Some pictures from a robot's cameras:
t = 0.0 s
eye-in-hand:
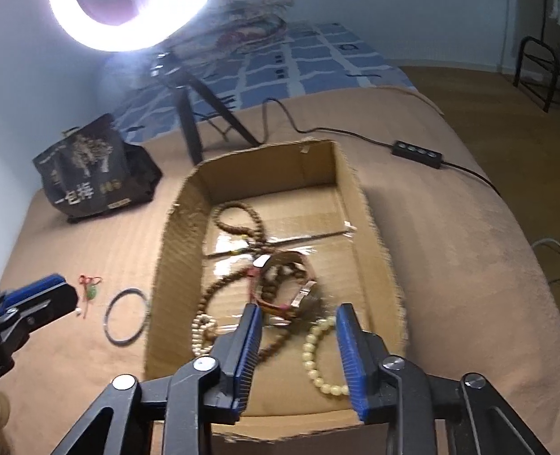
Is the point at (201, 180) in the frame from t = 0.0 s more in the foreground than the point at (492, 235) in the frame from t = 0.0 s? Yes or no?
no
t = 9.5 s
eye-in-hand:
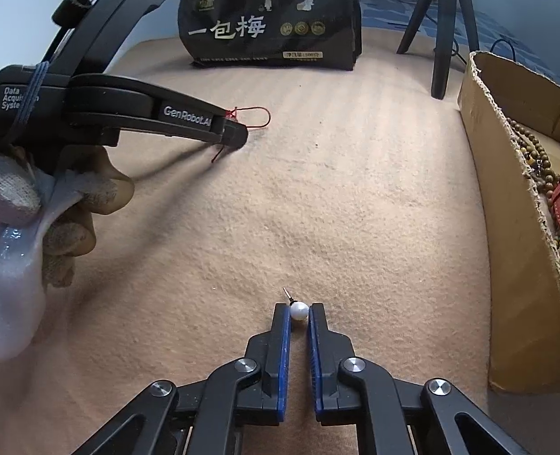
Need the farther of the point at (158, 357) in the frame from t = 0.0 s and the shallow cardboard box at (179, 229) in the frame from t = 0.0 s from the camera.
shallow cardboard box at (179, 229) in the frame from t = 0.0 s
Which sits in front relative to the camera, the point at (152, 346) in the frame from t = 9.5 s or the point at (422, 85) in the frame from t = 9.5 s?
point at (152, 346) in the frame from t = 9.5 s
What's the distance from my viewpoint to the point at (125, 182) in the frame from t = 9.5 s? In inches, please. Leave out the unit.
4.9
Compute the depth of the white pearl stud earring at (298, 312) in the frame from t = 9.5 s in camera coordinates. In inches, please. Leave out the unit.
4.8
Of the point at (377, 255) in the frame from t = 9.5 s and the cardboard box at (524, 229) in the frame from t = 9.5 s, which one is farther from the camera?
point at (377, 255) in the frame from t = 9.5 s
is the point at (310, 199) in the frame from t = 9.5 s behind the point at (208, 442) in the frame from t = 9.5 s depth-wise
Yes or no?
yes
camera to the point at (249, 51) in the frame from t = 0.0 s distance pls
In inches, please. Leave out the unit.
35.5
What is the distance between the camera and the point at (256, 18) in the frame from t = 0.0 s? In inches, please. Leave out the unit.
31.6
